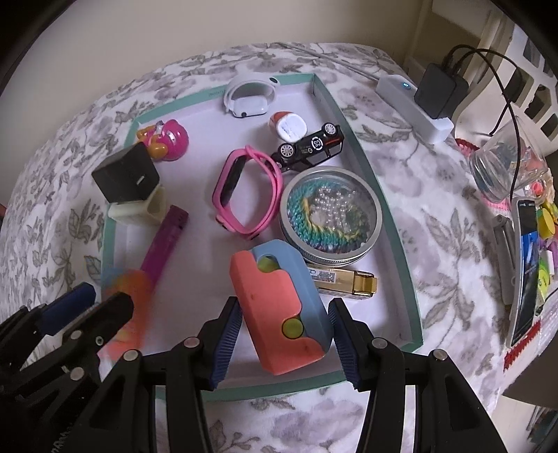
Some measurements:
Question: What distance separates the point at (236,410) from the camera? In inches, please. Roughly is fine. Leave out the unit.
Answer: 5

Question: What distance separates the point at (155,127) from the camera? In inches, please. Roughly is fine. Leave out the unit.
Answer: 7

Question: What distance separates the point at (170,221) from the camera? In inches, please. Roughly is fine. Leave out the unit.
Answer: 6

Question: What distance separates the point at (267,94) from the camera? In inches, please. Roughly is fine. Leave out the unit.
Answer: 8

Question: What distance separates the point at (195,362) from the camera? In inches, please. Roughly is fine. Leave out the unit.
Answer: 3

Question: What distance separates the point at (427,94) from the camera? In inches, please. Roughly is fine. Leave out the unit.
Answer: 6

